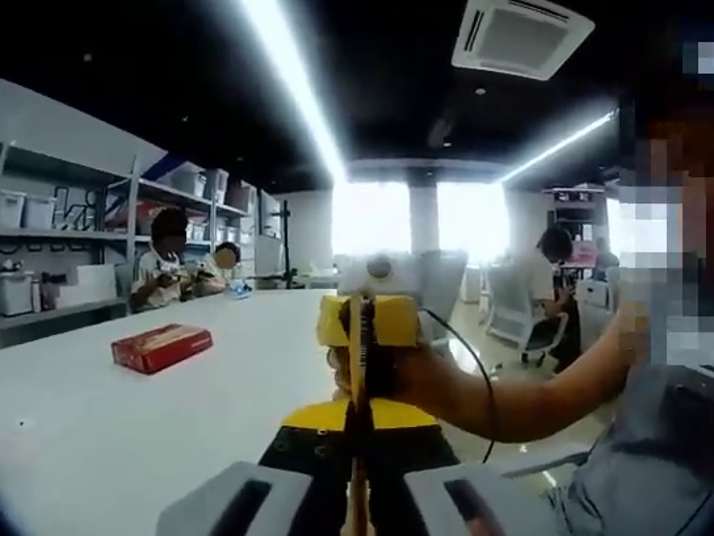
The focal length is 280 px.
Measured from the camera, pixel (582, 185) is 168.4 in away.
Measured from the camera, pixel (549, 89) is 80.1 in away.
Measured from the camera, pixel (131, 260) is 74.6 in away.
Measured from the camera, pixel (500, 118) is 116.2 in away.
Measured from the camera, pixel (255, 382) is 18.1 in away.
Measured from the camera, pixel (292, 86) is 87.6 in away.
